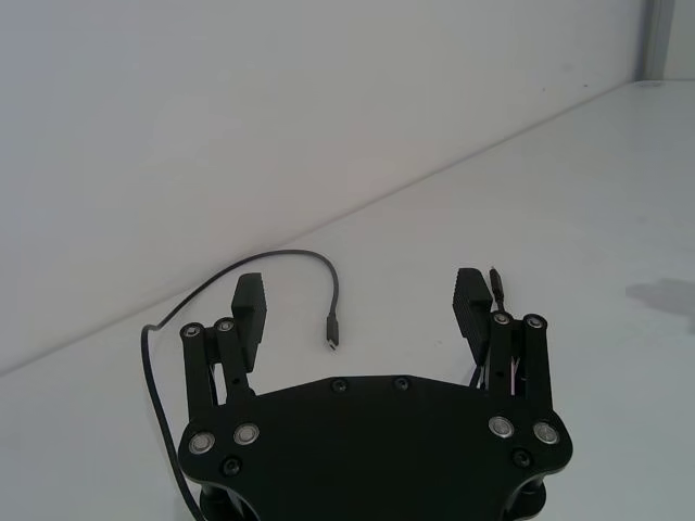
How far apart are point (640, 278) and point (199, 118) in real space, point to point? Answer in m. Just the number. 0.439
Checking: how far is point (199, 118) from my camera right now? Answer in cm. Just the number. 44.3
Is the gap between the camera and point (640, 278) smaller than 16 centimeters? No.
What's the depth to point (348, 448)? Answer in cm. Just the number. 10.0
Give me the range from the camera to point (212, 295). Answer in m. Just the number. 0.503
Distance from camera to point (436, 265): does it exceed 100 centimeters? No.
